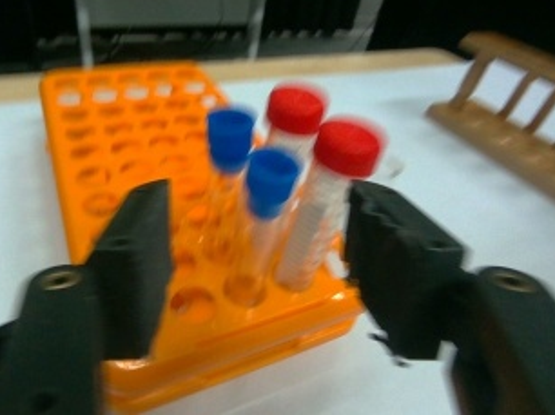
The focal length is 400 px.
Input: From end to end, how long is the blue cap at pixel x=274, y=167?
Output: around 0.9 inches
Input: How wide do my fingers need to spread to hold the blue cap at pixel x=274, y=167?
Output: around 0.6 inches
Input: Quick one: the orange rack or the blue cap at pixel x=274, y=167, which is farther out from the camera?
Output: the orange rack
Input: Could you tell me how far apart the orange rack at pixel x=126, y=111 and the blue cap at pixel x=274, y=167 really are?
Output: around 6.4 inches
